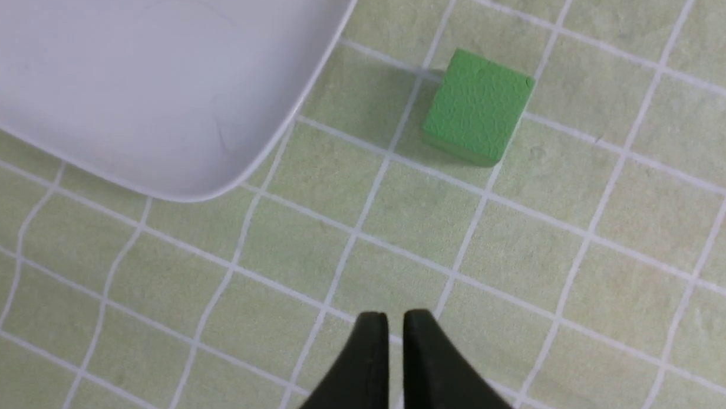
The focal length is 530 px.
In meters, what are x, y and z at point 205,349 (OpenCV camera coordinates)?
(-0.075, 0.069, 0.257)

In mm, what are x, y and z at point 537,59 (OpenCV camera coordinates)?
(80, -66, 246)

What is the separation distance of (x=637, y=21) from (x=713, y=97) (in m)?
0.048

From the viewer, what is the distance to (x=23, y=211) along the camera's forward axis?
0.270 m

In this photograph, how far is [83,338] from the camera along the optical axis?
0.264 meters

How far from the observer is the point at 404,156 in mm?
251

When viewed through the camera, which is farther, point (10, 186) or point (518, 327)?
point (10, 186)

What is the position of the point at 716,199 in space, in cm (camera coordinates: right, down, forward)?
(15.6, -0.2, 23.6)

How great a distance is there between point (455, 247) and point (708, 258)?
0.362 feet

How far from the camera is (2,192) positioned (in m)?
0.272

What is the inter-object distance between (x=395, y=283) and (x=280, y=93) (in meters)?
0.103

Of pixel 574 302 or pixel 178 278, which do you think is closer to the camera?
pixel 574 302

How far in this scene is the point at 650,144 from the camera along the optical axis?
23.9cm

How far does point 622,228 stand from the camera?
23.9 cm

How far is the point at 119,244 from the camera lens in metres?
0.264

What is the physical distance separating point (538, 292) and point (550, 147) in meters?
0.066

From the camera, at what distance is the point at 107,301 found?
0.264 metres

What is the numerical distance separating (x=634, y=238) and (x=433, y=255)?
0.295 feet

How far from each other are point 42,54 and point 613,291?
29.5cm

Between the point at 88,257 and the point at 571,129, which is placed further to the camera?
the point at 88,257

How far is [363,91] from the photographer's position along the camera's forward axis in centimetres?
25.4
